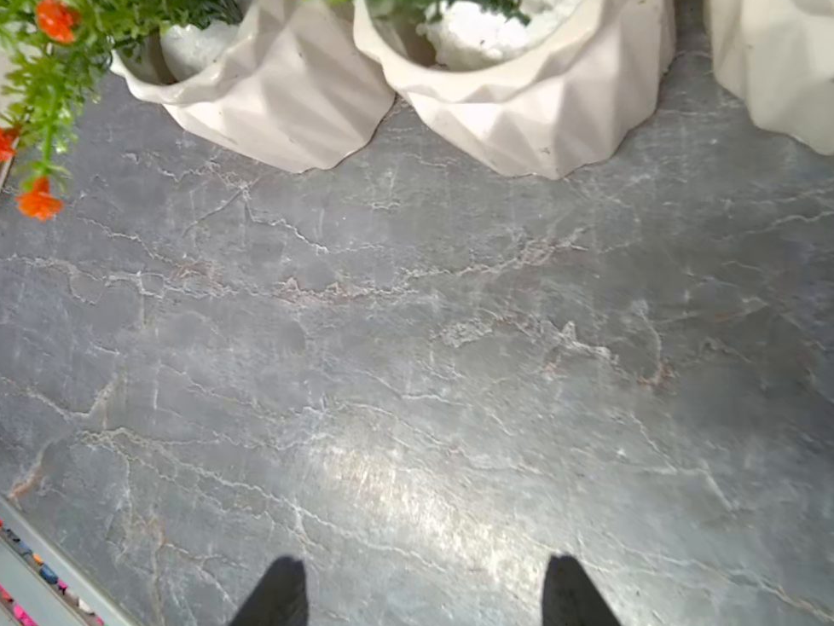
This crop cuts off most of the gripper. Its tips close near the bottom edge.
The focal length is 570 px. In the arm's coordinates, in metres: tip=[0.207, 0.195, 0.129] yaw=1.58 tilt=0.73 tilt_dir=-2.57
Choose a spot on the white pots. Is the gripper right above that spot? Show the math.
White pots: pixel (545, 80)
Spot straight below the gripper: (568, 469)
Gap right in the image ~ 0.011 m, ignoring height (the point only appears left of the landing spot because of the viewpoint)
Gap up in the image ~ 0.101 m
Image right, in the arm's axes = (cos(yaw), sin(yaw)) = (cos(1.58), sin(1.58)) = (-0.009, 1.000)
Image up, in the arm's axes = (-sin(yaw), cos(yaw)) = (-1.000, -0.009)
Move = gap right * image right + gap up * image up = 0.011 * (-0.009, 1.000) + 0.101 * (-1.000, -0.009) = (-0.101, 0.010) m
Target = tip + move = (0.207, 0.195) + (-0.101, 0.010) = (0.106, 0.205) m
Length of the move = sqrt((-0.101)**2 + 0.010**2) = 0.101 m
Lined up (within 0.02 m)? 0.101 >= 0.02, so no
